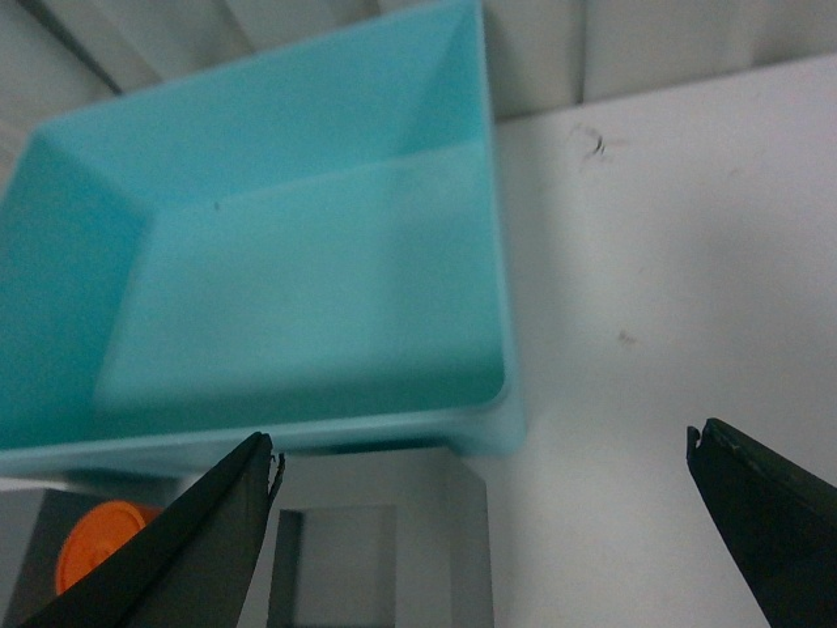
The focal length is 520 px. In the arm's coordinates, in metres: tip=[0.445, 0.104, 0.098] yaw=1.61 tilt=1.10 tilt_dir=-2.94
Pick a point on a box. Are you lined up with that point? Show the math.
Box: at (251, 245)
Going straight down, the gripper lands at: (548, 556)
Gap right in the picture ≈ -0.189 m
Gap up in the picture ≈ 0.216 m
Picture right, in the arm's axes = (cos(yaw), sin(yaw)) = (cos(1.61), sin(1.61)) = (-0.039, 0.999)
Picture up, in the arm's axes = (-sin(yaw), cos(yaw)) = (-0.999, -0.039)
Move = gap right × picture right + gap up × picture up = -0.189 × (-0.039, 0.999) + 0.216 × (-0.999, -0.039) = (-0.208, -0.197) m
Goal = tip + move = (0.445, 0.104) + (-0.208, -0.197) = (0.237, -0.093) m
Distance to move = √((-0.208)² + (-0.197)²) = 0.286 m
Lined up (within 0.02 m)? 0.286 ≥ 0.02, so no
